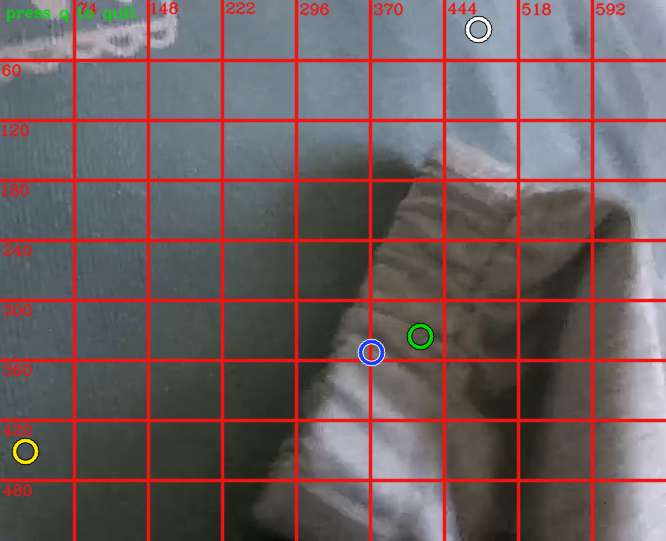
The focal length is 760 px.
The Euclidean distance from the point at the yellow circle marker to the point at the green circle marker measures 0.08 meters.
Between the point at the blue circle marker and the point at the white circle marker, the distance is 0.12 meters.
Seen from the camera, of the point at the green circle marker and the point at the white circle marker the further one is the point at the white circle marker.
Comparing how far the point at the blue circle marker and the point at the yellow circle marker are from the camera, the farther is the point at the blue circle marker.
